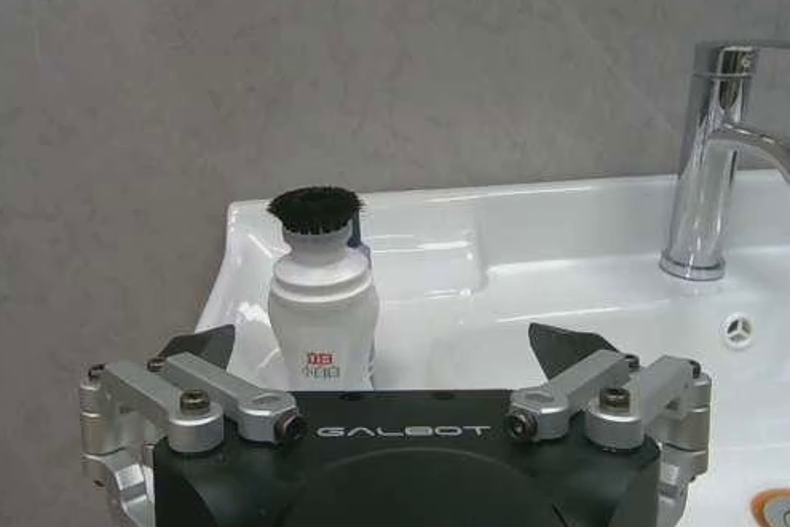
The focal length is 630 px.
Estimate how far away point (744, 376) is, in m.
0.487
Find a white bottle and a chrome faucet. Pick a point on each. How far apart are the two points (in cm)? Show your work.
White bottle: at (323, 307), depth ≈ 23.3 cm
Chrome faucet: at (725, 154), depth ≈ 49.2 cm
Difference across the image ≈ 31.5 cm
Depth difference = 49.2 - 23.3 = 25.9 cm
Straight-line distance = sqrt(difference across the image^2 + depth difference^2) = sqrt(31.5^2 + 25.9^2) = 40.8 cm
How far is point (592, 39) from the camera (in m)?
0.556
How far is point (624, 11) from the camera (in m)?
0.553
